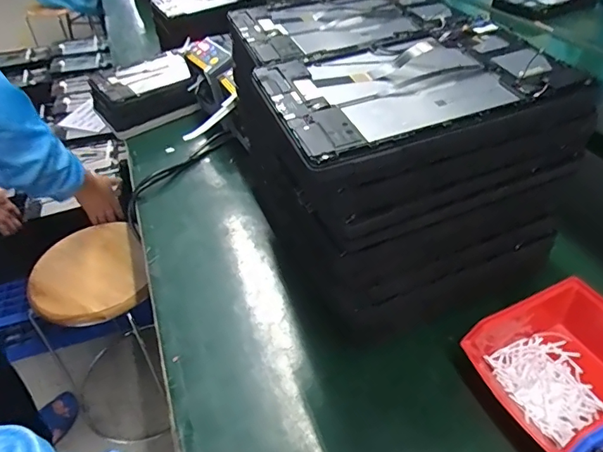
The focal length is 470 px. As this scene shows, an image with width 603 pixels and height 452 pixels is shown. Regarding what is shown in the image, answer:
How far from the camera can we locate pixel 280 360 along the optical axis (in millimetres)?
494

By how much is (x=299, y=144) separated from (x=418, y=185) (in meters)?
0.10

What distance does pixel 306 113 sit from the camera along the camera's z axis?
353 millimetres

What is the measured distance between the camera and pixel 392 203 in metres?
0.36

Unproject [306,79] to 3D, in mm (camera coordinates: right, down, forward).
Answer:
(5, -125, 394)

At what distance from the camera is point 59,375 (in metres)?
1.34

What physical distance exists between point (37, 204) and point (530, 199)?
1110 millimetres

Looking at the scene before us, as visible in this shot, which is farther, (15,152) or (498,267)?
(15,152)

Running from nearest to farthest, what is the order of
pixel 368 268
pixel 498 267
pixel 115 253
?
pixel 368 268
pixel 498 267
pixel 115 253

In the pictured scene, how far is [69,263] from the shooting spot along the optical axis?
3.437ft

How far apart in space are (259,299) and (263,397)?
0.12 meters

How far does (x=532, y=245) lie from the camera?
48.5cm

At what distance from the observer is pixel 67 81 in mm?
1749

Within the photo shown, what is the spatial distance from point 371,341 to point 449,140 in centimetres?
22.6

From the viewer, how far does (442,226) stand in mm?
402

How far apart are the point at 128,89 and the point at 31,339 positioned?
95.9 cm

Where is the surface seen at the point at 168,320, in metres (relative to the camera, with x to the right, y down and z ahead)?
(-0.151, 0.106, 0.538)

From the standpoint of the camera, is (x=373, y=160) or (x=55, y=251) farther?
(x=55, y=251)

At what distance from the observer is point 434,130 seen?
33.5cm

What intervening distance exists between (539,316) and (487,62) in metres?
0.27

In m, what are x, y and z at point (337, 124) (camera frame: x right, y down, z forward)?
(0.026, -0.074, 0.339)

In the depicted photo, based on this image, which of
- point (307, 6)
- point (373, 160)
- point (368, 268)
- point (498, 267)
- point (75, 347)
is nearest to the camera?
point (373, 160)

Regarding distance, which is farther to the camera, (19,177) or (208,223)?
(19,177)
